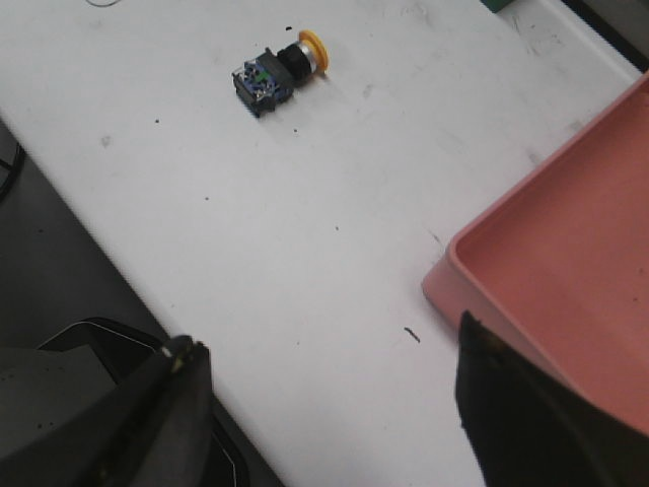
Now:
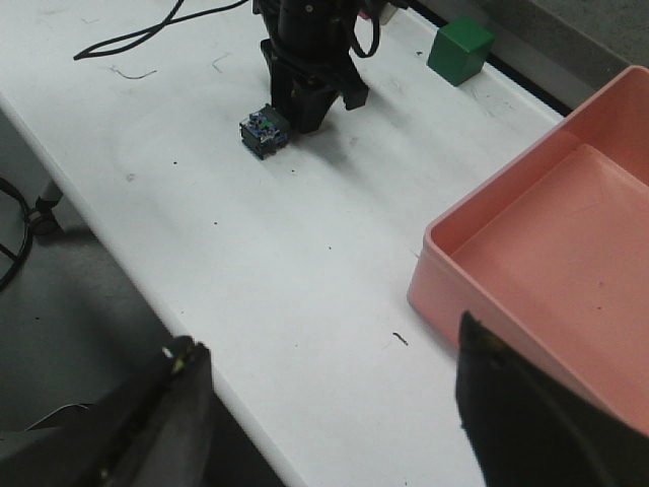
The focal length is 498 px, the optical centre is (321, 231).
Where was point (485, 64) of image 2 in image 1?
out of view
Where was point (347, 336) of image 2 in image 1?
[353, 334]
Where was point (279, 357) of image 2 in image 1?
[279, 359]
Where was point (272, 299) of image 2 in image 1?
[271, 292]
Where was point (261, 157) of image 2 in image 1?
[257, 115]
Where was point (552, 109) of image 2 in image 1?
[609, 43]
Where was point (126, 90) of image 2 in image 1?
[94, 23]
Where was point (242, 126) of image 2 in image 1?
[235, 76]
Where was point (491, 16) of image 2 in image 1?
out of view
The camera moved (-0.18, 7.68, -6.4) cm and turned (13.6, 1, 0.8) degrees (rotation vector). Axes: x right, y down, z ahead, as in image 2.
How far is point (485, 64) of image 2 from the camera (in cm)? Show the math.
Match in image 1: out of view, so can't triangulate
Depth ≈ 60.8 cm
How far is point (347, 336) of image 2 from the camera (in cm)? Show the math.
Match in image 1: (353, 334)
Lens distortion: small
Corrected for the turn = (353, 334) rotated by (-13.6, -1, -0.8) degrees = (349, 466)
Parallax in y = 466 - 336 = 130 px
Pixels from centre = 466 - 231 = 235 px
Depth = (focal length × move down - pixels from centre × move ahead) / parallax = (498 × 7.68 - 235 × (-6.4)) / 130 = (3824.64 - (-1504)) / 130 = 5328.64 / 130 = 41.0 cm
